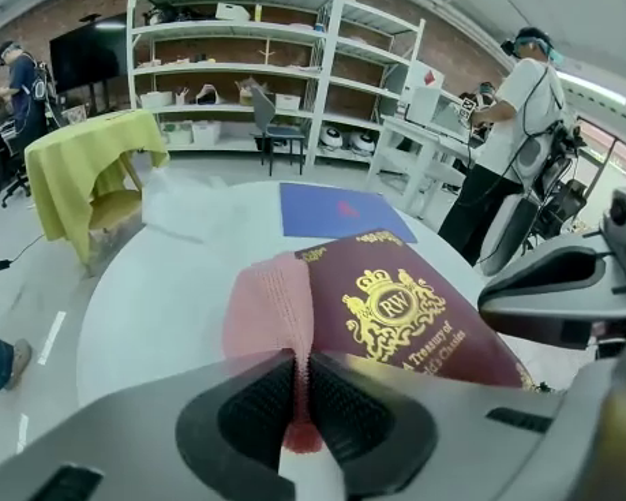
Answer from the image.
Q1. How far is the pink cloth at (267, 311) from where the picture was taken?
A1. 111 mm

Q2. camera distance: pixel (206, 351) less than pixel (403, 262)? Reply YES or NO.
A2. YES

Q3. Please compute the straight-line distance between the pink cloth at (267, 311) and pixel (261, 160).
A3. 2409 mm

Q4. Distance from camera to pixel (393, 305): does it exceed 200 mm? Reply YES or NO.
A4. NO

